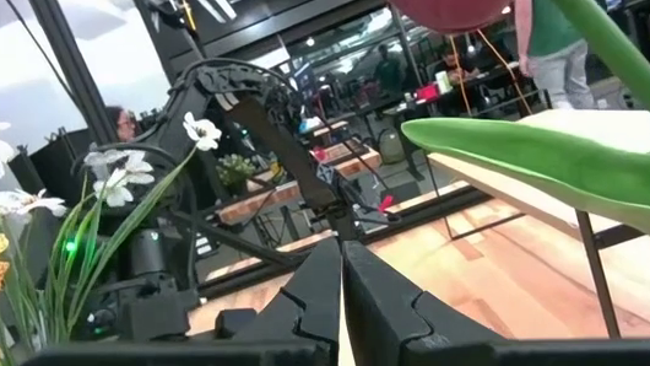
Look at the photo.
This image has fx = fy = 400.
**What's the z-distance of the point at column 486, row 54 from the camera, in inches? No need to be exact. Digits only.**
162

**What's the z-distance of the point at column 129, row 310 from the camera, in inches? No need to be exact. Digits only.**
13

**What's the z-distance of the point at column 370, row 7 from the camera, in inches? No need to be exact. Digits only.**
174

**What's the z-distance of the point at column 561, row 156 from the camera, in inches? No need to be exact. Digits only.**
4

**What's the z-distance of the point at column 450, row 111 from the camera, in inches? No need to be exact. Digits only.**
150

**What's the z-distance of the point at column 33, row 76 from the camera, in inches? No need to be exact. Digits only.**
133

